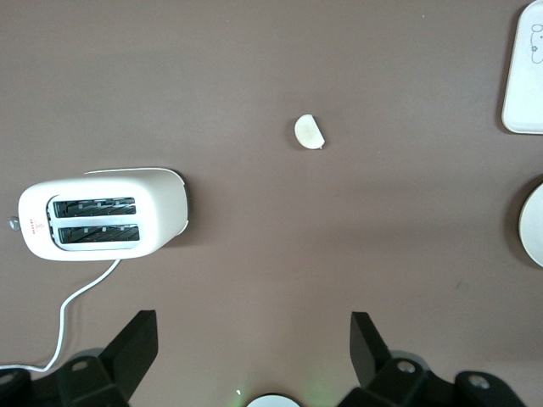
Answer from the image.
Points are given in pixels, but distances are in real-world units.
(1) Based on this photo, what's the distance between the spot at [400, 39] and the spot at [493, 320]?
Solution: approx. 58.7 cm
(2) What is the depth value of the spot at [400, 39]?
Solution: approx. 58.2 cm
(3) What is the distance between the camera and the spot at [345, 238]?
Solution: approx. 65.3 cm
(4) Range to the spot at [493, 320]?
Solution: approx. 67.3 cm
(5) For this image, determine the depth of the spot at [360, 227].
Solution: approx. 64.8 cm
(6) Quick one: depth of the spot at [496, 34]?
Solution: approx. 57.4 cm
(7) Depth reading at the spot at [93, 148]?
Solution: approx. 63.9 cm
